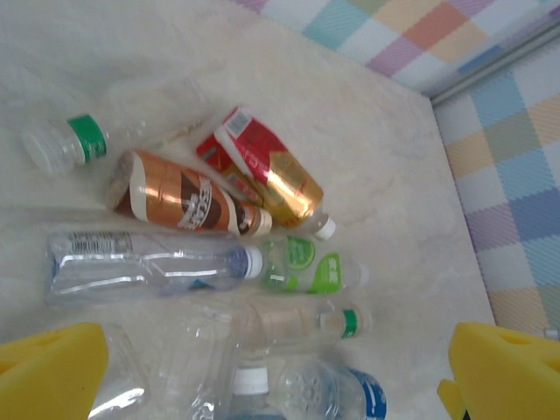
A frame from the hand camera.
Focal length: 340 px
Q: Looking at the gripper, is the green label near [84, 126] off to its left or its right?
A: left
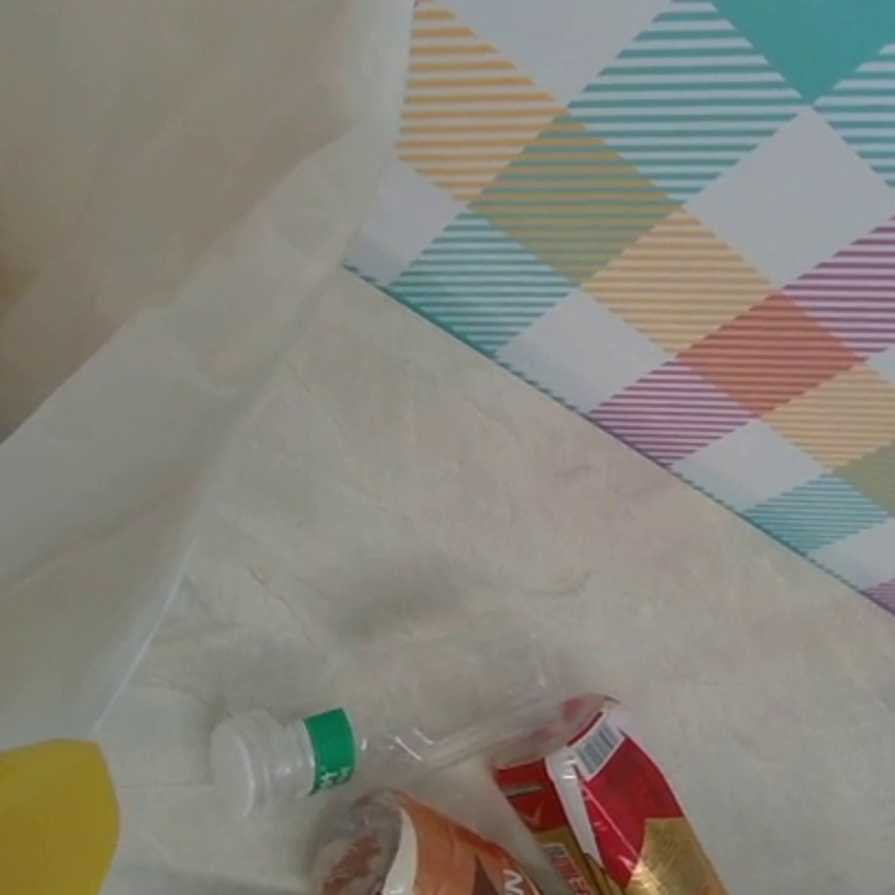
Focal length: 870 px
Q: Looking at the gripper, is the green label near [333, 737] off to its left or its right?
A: left
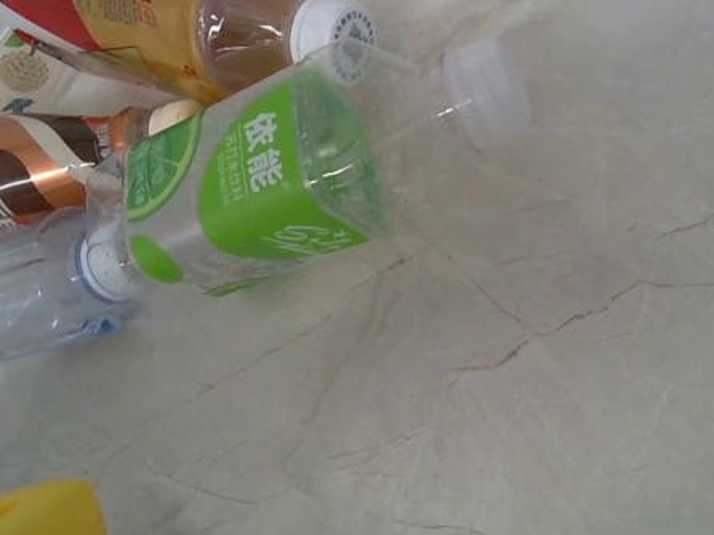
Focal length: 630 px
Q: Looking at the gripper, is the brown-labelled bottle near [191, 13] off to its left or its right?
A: left
